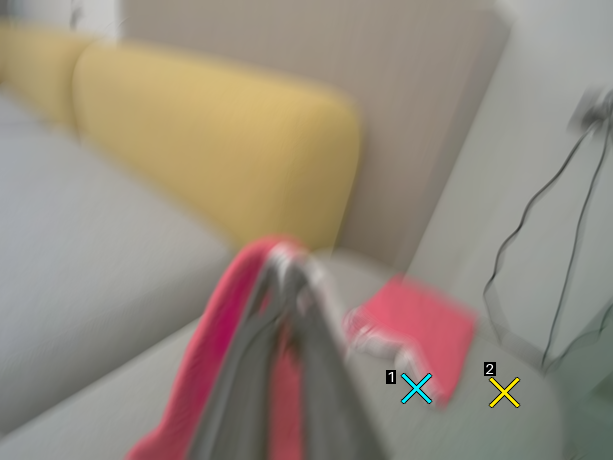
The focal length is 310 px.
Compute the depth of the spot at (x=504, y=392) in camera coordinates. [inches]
19.1
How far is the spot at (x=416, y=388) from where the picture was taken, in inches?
17.4
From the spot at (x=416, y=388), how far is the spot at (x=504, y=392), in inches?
6.3
